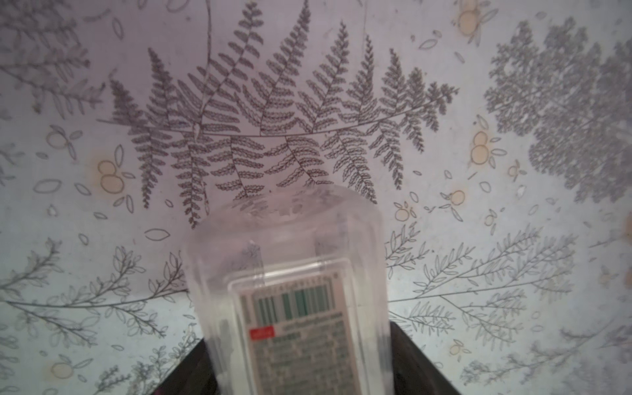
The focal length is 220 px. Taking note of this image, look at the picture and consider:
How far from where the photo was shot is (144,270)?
10.6 cm

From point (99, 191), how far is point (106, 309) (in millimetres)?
55

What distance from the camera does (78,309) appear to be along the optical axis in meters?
0.10

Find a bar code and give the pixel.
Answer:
(296, 302)

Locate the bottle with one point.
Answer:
[291, 273]

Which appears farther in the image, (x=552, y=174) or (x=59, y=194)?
(x=552, y=174)

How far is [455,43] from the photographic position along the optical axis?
0.11m

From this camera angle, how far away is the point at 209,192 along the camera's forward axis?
0.10m

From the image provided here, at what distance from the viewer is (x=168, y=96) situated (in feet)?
0.31

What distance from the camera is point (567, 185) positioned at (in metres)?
0.13

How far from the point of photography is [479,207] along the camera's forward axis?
0.13m

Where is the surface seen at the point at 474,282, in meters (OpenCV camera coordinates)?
(0.105, 0.044, 0.138)

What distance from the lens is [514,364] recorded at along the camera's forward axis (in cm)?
15.8

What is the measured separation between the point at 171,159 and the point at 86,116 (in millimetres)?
35

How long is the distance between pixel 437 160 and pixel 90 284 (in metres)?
0.18

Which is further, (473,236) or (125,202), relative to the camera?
(473,236)

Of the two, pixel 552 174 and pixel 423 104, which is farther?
pixel 552 174

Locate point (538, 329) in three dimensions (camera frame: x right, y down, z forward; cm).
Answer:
(16.3, 7.9, 15.5)
